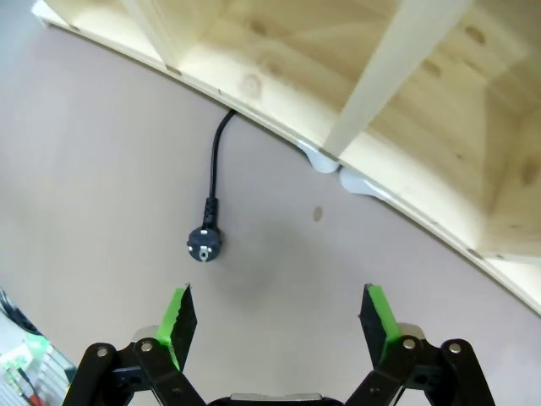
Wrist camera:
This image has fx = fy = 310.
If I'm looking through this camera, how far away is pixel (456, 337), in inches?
12.8 in.
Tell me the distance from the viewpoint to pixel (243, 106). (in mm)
291 mm.
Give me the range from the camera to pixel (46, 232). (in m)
0.347 m.
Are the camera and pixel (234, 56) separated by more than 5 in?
Yes.
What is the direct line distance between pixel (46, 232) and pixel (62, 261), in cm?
5.0 cm.
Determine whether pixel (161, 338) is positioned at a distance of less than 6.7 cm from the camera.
No.
